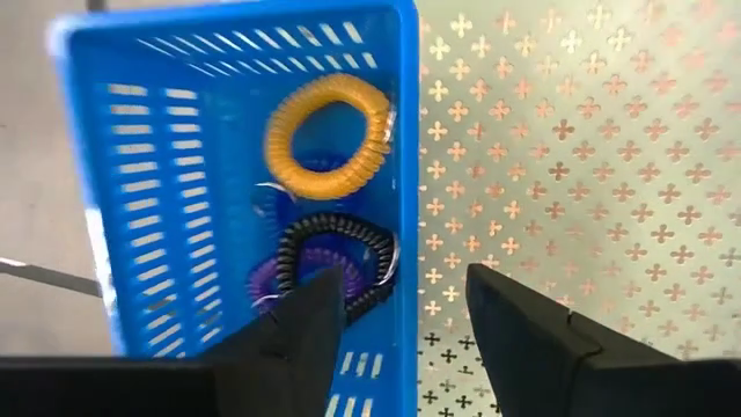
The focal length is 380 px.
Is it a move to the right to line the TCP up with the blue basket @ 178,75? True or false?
False.
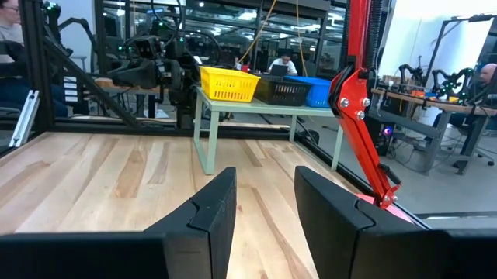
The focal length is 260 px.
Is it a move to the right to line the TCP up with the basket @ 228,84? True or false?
False.
